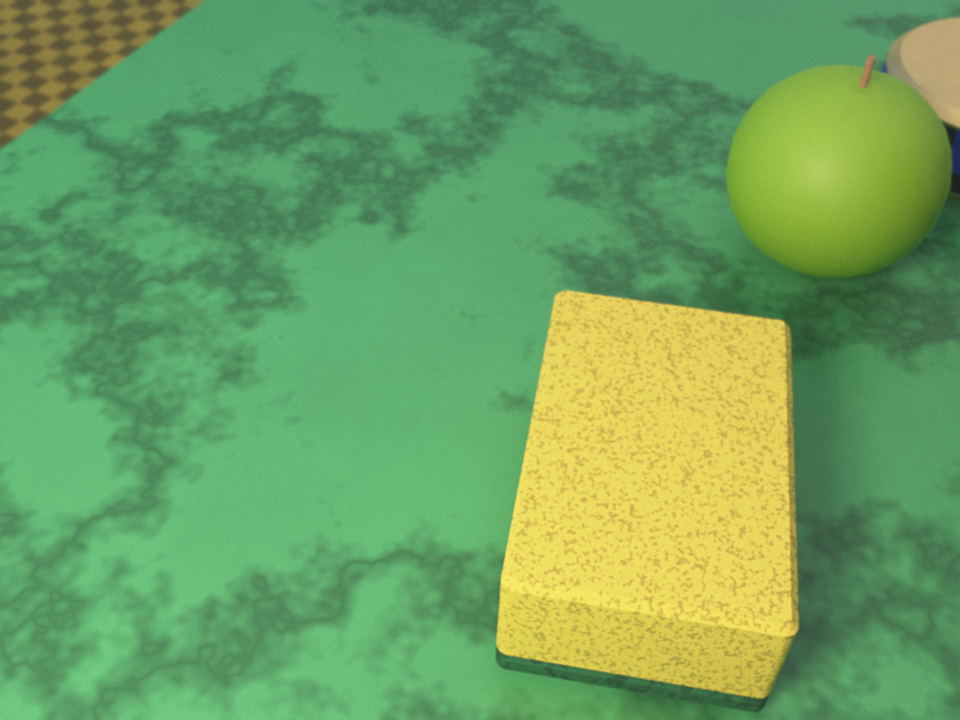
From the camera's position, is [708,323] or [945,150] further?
[945,150]

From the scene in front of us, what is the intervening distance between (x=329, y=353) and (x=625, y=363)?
10.1 cm

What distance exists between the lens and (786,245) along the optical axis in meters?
0.360

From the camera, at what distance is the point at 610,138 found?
44.1 centimetres

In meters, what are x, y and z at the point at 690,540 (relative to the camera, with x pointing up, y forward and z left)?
(-0.042, 0.261, -0.049)

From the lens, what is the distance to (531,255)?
39.0cm

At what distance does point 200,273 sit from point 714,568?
20.6cm

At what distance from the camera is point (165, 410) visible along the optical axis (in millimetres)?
335

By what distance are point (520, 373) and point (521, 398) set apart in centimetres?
1.1

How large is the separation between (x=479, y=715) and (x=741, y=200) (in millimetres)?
188

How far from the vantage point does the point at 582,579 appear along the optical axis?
0.253m

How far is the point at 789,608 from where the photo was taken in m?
0.249

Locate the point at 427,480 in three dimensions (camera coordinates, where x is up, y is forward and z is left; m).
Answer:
(-0.034, 0.319, 0.015)

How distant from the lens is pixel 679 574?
0.836 feet

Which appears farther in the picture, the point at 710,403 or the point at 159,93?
the point at 159,93

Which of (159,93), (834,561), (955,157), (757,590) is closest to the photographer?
(757,590)

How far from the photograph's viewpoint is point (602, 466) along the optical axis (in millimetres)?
276
